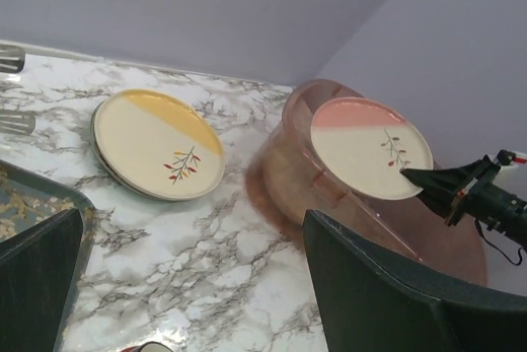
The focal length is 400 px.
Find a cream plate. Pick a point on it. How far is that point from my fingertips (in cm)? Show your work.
Where the fingertips would meet: pixel (191, 220), depth ≈ 14.9 cm
Cream plate: pixel (159, 147), depth ≈ 58.9 cm
Ahead = object depth - fingertip depth = 58.9 - 14.9 = 44.0 cm
Right of the fingertips ≈ -6.6 cm
Down from the fingertips ≈ -5.2 cm
Distance = √(ahead² + right² + down²) = √(44.0² + (-6.6)² + (-5.2)²) = 44.8 cm
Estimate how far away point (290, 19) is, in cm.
81.3
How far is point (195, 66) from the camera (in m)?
0.82
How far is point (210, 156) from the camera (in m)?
0.63
